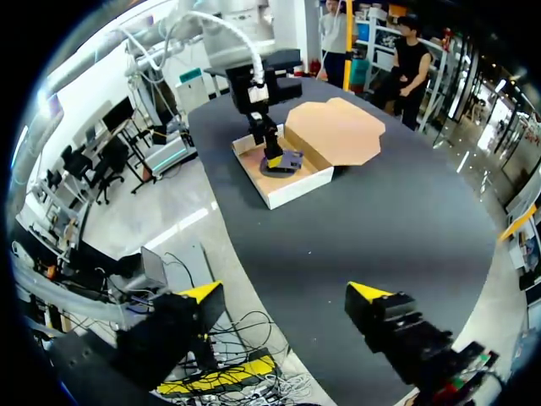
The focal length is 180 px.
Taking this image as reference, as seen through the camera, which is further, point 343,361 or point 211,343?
point 211,343

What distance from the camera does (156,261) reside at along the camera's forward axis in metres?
0.896

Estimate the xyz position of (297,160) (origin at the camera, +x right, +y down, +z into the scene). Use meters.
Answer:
(0.030, -0.119, 0.358)

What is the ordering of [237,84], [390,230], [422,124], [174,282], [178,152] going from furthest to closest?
[422,124] > [178,152] > [174,282] > [390,230] > [237,84]

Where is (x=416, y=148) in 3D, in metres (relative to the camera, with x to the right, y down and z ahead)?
(0.430, -0.221, 0.419)

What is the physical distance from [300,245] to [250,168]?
8.35 inches

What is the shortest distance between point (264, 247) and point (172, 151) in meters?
1.691

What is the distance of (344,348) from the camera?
0.201 metres

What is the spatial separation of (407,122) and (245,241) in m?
1.993

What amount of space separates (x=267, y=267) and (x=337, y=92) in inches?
31.52

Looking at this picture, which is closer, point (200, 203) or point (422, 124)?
point (200, 203)

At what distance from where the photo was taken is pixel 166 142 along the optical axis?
1.356 meters

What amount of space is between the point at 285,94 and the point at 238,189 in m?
0.213

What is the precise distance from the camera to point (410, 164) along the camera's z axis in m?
0.381

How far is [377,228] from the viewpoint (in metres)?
0.296

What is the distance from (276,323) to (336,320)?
0.089 meters

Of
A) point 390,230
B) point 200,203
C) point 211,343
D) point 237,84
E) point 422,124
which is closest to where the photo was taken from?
point 237,84

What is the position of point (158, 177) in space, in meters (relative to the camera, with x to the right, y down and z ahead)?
(-1.333, -0.427, 1.526)

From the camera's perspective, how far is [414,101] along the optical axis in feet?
3.543

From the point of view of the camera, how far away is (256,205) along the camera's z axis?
0.338m

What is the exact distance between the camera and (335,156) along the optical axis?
0.317 meters

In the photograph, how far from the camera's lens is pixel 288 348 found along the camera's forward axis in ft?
2.543
